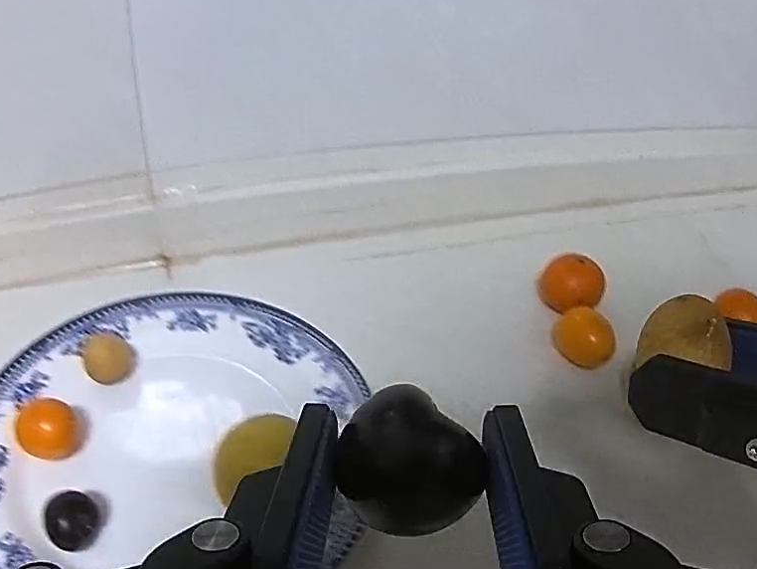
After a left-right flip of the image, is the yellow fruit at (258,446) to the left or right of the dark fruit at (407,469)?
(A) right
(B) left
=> A
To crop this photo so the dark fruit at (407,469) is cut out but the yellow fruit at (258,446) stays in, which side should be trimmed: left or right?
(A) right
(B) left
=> A
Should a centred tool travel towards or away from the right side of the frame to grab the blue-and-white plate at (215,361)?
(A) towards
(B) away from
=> B
